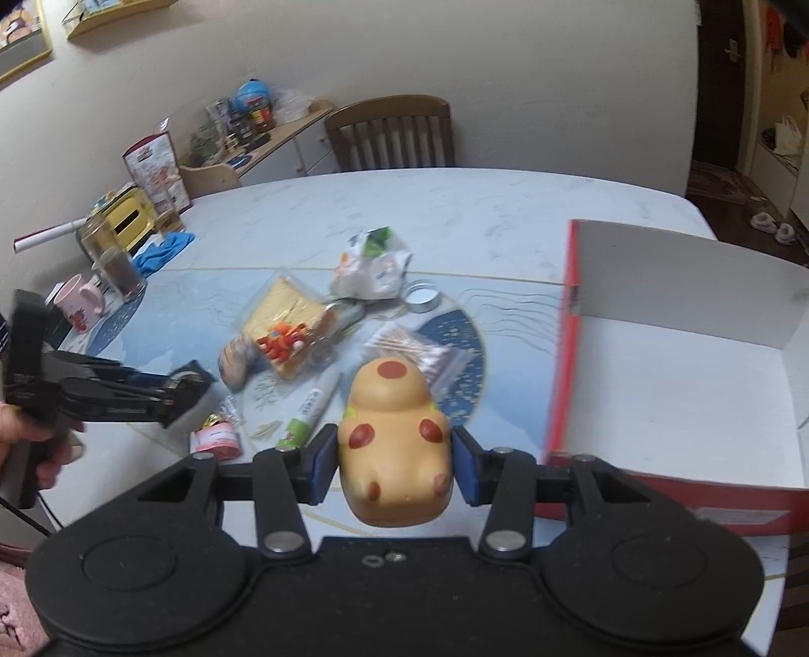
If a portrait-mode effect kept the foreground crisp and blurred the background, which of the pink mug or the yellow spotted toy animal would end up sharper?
the yellow spotted toy animal
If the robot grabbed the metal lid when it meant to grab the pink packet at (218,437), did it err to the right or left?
right
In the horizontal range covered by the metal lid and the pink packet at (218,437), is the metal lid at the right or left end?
right
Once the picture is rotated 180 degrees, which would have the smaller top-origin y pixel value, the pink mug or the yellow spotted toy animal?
the yellow spotted toy animal
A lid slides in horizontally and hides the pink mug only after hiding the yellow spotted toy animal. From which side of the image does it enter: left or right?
right
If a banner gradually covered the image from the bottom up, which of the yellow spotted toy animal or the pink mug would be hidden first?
the yellow spotted toy animal
